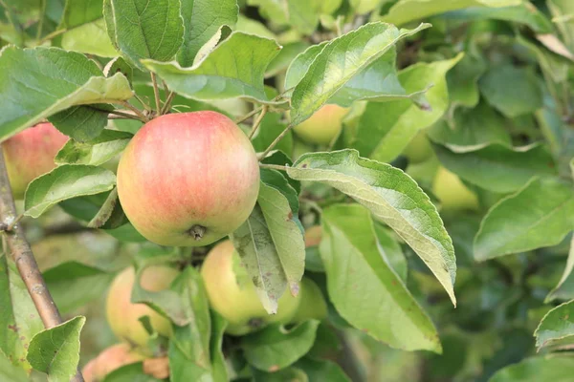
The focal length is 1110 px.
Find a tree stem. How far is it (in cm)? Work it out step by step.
Position in the image: (156, 93)
Edge pixels: (152, 72), (159, 115)
Span in pixels = sqrt((159 - 152)^2 + (115 - 72)^2) = 44 px
Physical span ≈ 2.3 cm
Depth = focal length * physical span / span in pixels = 1110 * 2.3 / 44 = 58.0 cm
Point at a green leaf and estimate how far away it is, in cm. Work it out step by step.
Position in the image: (386, 203)
Edge pixels: (304, 154), (455, 265)
Span in pixels = sqrt((455 - 304)^2 + (265 - 154)^2) = 187 px
Physical span ≈ 9.6 cm
Depth = focal length * physical span / span in pixels = 1110 * 9.6 / 187 = 57.0 cm
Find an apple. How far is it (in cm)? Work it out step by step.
Position in the image: (188, 179)
Edge pixels: (123, 208), (253, 149)
Span in pixels = sqrt((253 - 123)^2 + (208 - 149)^2) = 143 px
Physical span ≈ 7.1 cm
Depth = focal length * physical span / span in pixels = 1110 * 7.1 / 143 = 55.1 cm
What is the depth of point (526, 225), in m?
0.768
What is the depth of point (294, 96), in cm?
57.9
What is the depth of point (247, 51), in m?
0.547
